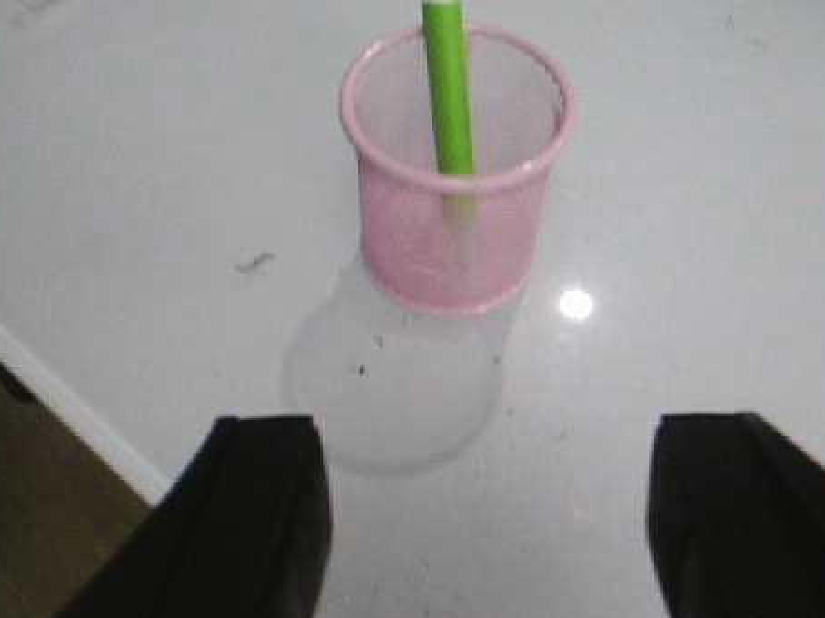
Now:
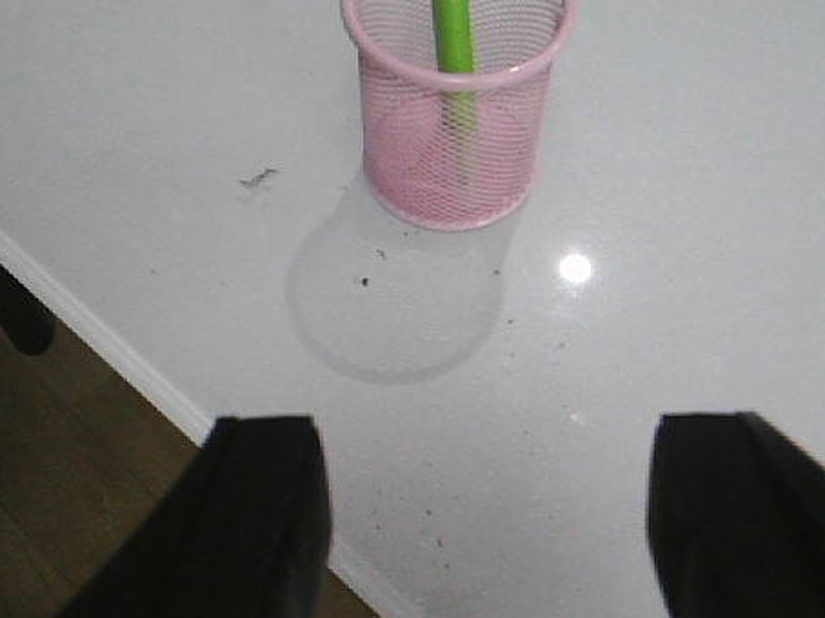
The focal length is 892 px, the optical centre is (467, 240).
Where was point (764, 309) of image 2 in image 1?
[767, 402]
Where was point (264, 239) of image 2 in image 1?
[260, 326]
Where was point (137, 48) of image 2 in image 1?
[137, 126]
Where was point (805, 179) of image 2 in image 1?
[808, 264]
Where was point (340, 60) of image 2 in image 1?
[340, 140]
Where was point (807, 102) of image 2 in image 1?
[809, 184]
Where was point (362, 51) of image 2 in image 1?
[361, 154]
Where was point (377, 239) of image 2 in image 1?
[374, 326]
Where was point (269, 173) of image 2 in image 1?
[265, 258]
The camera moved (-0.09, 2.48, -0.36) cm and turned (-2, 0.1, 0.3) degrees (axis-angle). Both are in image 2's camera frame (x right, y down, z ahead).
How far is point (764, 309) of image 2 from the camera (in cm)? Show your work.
Same point in image 1: (767, 402)
Lens distortion: small
With the camera's turn undone = (767, 402) rotated by (2, -0.1, -0.3) degrees = (764, 368)
Disparity in y = 368 - 309 = 59 px
Pixels from centre = 368 - 240 = 128 px
Depth = (focal length * move down - pixels from centre * move ahead) / disparity = (892 * 2.48 - 128 * (-0.36)) / 59 = (2212.16 - (-46.08)) / 59 = 2258.24 / 59 = 38.3 cm
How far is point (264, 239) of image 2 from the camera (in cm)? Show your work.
Same point in image 1: (260, 326)
Lens distortion: small
With the camera's turn undone = (260, 326) rotated by (2, -0.1, -0.3) degrees = (259, 296)
Disparity in y = 296 - 239 = 57 px
Pixels from centre = 296 - 240 = 56 px
Depth = (focal length * move down - pixels from centre * move ahead) / disparity = (892 * 2.48 - 56 * (-0.36)) / 57 = (2212.16 - (-20.16)) / 57 = 2232.32 / 57 = 39.2 cm
